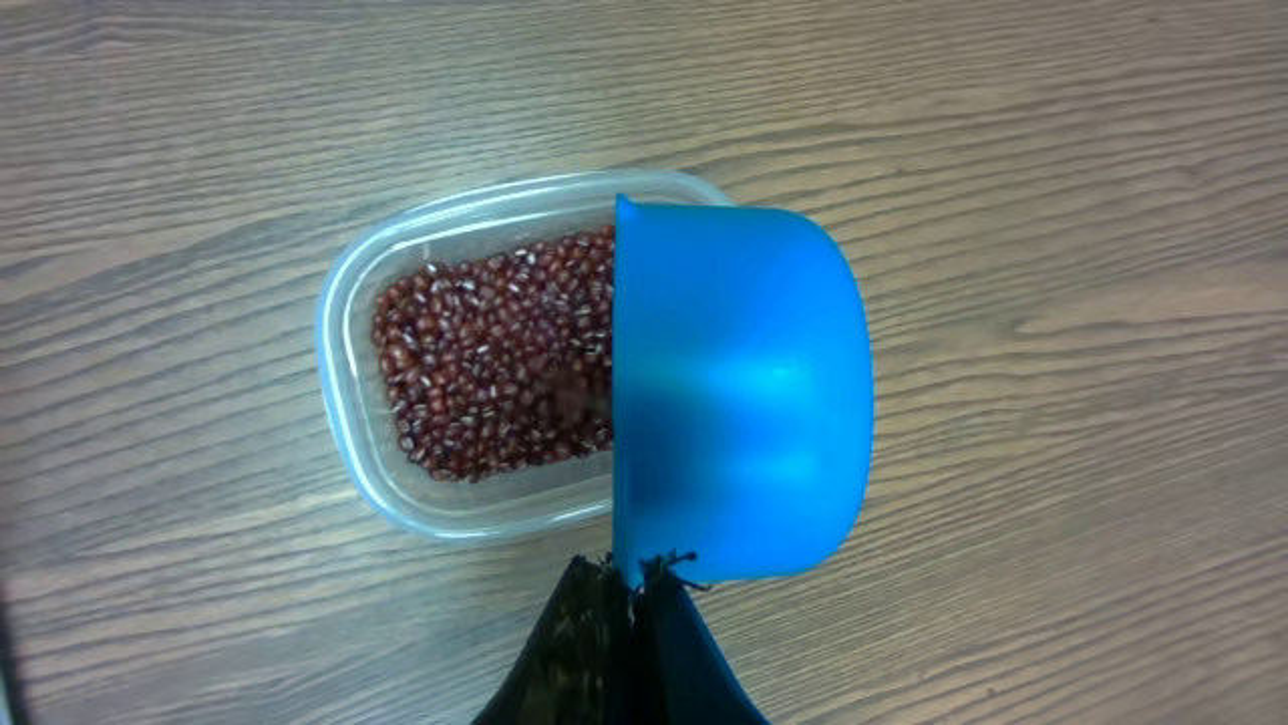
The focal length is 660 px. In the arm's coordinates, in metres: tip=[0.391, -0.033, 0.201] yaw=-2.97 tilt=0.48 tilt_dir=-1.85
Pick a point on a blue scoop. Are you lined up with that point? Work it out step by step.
Blue scoop: pixel (767, 492)
Where the gripper would land: (546, 446)
Offset right in the image ≈ 0.020 m
Offset up in the image ≈ 0.015 m (as if seen from straight overhead; perspective puts the point's pixel below the landing spot)
Image right, in the arm's axes = (cos(yaw), sin(yaw)) = (cos(-2.97), sin(-2.97)) = (-0.985, -0.171)
Image up, in the arm's axes = (-sin(yaw), cos(yaw)) = (0.171, -0.985)
Move = offset right × image right + offset up × image up = 0.020 × (-0.985, -0.171) + 0.015 × (0.171, -0.985) = (-0.017, -0.018) m
Target = tip + move = (0.391, -0.033) + (-0.017, -0.018) = (0.374, -0.051) m
Length of the move = √((-0.017)² + (-0.018)²) = 0.025 m
Lined up (within 0.02 m)? 0.025 ≥ 0.02, so no
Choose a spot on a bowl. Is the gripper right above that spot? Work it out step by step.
Bowl: pixel (471, 224)
Where the gripper would land: (546, 446)
Offset right in the image ≈ -0.029 m
Offset up in the image ≈ 0.081 m
Image right, in the arm's axes = (cos(yaw), sin(yaw)) = (cos(-2.97), sin(-2.97)) = (-0.985, -0.171)
Image up, in the arm's axes = (-sin(yaw), cos(yaw)) = (0.171, -0.985)
Move = offset right × image right + offset up × image up = -0.029 × (-0.985, -0.171) + 0.081 × (0.171, -0.985) = (0.042, -0.075) m
Target = tip + move = (0.391, -0.033) + (0.042, -0.075) = (0.433, -0.108) m
Length of the move = √(0.042² + (-0.075)²) = 0.086 m
Lined up (within 0.02 m)? 0.086 ≥ 0.02, so no
